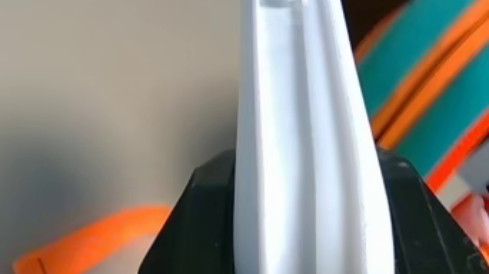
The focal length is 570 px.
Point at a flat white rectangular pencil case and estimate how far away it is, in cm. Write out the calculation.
Position in the image: (300, 159)
Edges: (236, 156), (375, 148)
Size in the image = √((375 − 236)² + (156 − 148)²) = 139 px
Actual size ≈ 2.3 cm
Distance = focal length × actual size / size in the image = 570 × 2.3 / 139 = 9.4 cm
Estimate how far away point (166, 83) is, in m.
0.446
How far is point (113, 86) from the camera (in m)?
0.399
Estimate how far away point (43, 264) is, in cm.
27.5
